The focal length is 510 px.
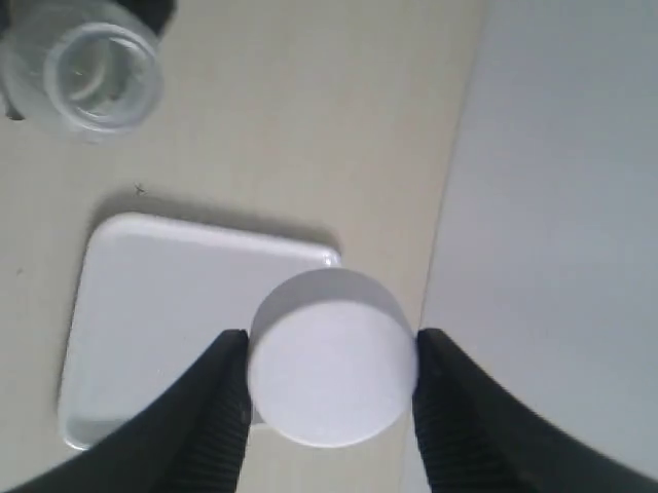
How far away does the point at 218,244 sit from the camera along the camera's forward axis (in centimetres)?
46.8

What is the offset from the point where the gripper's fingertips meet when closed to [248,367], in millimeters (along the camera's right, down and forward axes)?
(-19, -4, -11)

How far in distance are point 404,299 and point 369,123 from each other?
0.731ft

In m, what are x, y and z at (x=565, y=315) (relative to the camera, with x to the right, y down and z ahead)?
(0.231, 0.086, 0.495)

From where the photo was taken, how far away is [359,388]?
0.089 metres

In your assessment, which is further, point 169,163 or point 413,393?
point 169,163

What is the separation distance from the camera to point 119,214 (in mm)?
405

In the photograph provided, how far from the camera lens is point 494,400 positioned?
0.085 m

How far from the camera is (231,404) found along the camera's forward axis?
0.329 feet

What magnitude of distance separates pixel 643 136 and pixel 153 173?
0.434 meters

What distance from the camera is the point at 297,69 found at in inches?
19.53

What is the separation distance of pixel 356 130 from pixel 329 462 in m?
0.476

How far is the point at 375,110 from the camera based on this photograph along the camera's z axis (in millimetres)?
568

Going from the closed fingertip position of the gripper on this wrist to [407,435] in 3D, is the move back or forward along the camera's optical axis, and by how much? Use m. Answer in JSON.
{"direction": "back", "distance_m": 0.046}

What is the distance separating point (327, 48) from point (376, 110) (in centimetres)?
9.2

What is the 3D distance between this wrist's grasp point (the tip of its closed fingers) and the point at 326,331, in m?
0.018

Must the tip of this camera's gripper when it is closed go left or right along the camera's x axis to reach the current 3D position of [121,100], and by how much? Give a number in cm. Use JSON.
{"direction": "left", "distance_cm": 9.4}

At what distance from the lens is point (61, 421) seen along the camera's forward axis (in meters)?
0.396

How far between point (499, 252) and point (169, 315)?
356 millimetres

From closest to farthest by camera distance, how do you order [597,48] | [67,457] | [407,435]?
[407,435], [67,457], [597,48]

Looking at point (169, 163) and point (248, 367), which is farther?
point (169, 163)

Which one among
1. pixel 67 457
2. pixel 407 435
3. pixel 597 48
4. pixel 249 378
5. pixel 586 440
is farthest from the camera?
pixel 597 48

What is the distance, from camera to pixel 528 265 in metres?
0.536

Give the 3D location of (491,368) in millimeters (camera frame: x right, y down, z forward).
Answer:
(179, 154, 556)

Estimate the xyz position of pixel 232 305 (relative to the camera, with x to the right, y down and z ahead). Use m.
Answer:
(-0.090, 0.075, 0.484)

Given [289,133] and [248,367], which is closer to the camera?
[248,367]

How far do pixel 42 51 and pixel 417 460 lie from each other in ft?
0.731
